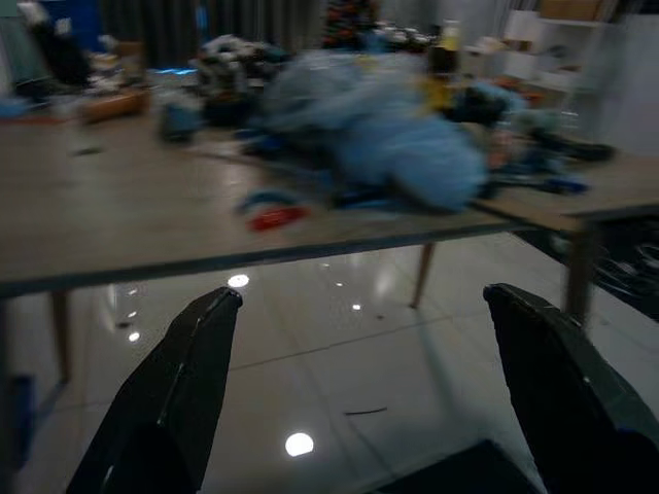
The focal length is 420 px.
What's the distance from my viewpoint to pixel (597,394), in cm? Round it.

That's 7 centimeters.

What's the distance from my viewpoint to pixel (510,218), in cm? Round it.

That's 46 centimeters.

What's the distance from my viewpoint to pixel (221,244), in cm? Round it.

That's 35 centimeters.

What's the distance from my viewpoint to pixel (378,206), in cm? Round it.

That's 45 centimeters.

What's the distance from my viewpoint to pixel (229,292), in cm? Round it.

That's 10 centimeters.

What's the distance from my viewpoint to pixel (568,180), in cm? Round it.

That's 57 centimeters.

